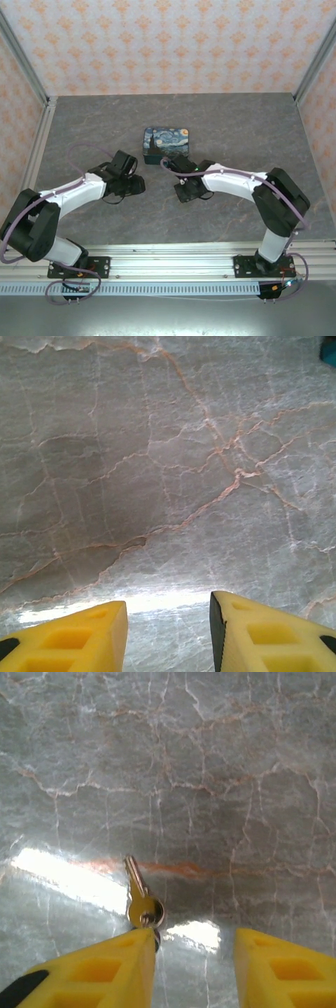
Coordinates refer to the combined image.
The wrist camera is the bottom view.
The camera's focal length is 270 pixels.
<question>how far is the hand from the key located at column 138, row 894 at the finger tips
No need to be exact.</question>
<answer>0.03 metres.</answer>
